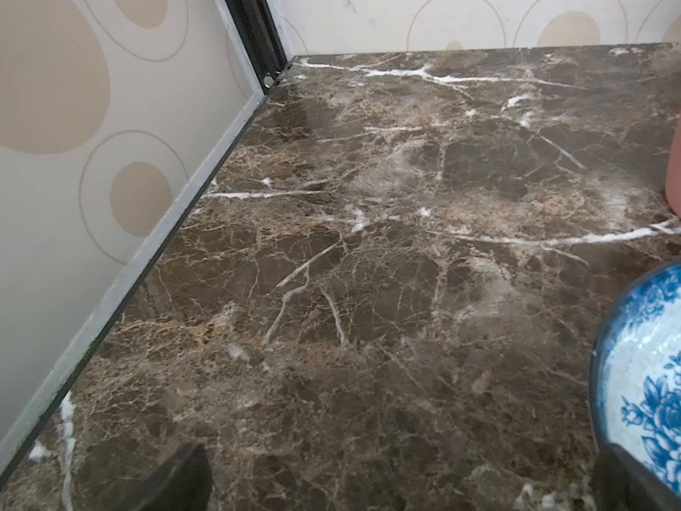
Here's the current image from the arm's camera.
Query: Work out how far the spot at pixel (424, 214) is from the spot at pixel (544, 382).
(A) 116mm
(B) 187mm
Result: (A)
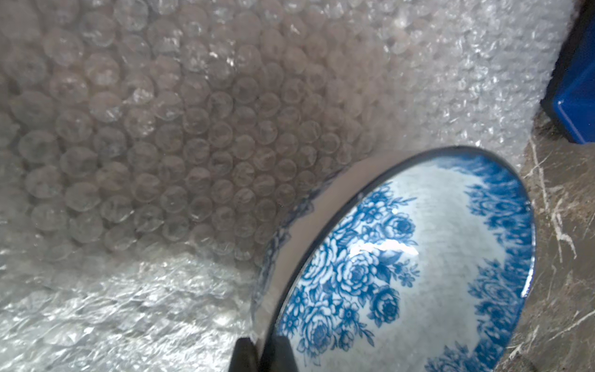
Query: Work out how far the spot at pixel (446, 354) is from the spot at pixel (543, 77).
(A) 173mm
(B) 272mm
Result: (A)
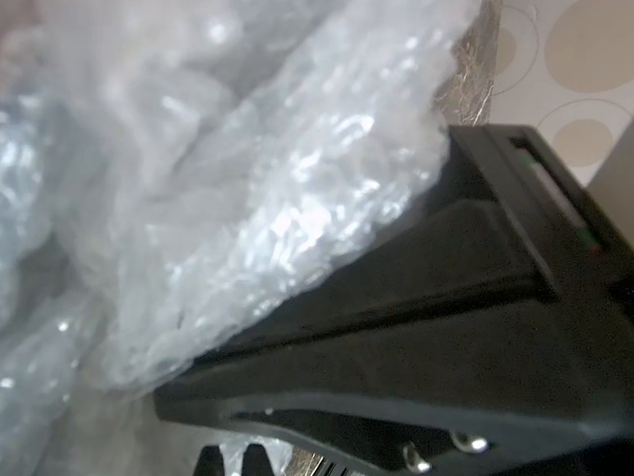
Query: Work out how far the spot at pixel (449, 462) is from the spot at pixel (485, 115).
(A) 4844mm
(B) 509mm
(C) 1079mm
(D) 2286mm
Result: (B)
